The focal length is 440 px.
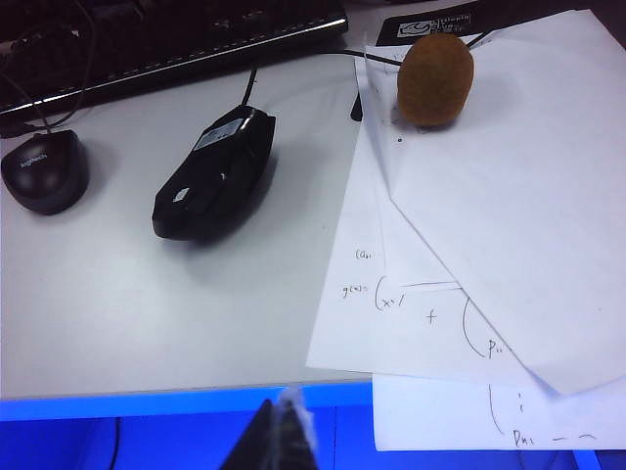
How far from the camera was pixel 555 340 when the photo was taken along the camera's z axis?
0.20 m

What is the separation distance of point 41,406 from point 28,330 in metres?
0.06

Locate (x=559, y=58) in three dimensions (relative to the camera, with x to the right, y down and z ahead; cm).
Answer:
(20.2, -14.6, 37.3)

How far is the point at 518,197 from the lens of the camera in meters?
0.27

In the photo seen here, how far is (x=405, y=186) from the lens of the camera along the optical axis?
11.69 inches

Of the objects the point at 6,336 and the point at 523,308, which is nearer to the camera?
the point at 523,308

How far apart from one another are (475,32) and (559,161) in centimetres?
20.9

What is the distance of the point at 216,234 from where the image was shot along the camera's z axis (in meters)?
0.30

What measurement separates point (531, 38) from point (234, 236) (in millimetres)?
327

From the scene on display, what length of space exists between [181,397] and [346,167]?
0.19 m

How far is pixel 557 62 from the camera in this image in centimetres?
37.0

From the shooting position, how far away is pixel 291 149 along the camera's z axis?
1.161 ft

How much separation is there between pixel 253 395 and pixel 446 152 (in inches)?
8.16

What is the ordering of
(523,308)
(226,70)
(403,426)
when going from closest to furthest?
(403,426)
(523,308)
(226,70)

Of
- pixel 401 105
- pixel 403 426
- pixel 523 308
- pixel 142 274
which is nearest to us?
pixel 403 426

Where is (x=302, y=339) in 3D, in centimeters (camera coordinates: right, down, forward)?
(-0.8, 5.5, 23.0)

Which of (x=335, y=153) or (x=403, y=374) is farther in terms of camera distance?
(x=335, y=153)

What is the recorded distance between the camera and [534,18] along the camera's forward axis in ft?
1.42

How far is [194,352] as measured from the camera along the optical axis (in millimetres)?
237

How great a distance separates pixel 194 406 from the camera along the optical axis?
0.715 feet

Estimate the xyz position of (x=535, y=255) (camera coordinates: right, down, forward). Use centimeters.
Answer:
(11.6, 1.1, 24.0)

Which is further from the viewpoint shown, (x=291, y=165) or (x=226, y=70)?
(x=226, y=70)

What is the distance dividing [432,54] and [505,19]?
200 millimetres
